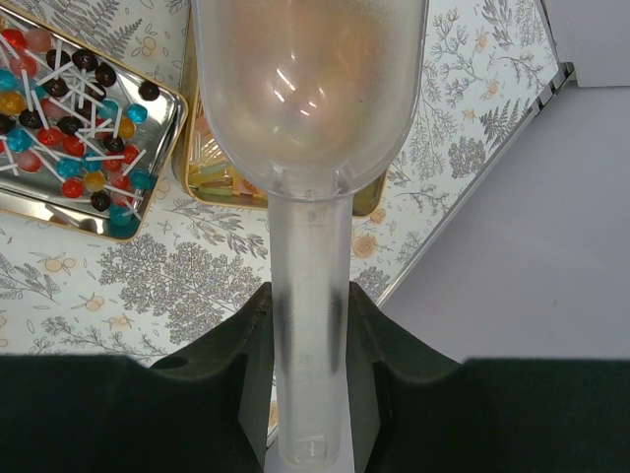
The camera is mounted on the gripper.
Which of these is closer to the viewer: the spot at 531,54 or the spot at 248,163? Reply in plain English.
Of the spot at 531,54 and the spot at 248,163, the camera is closer to the spot at 248,163.
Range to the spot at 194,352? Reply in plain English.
In this image, the depth of the spot at 194,352 is roughly 0.081 m.
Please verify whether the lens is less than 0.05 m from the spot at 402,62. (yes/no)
No
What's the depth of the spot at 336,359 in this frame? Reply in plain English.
From the viewpoint of this photo, the spot at 336,359 is 0.130 m away.
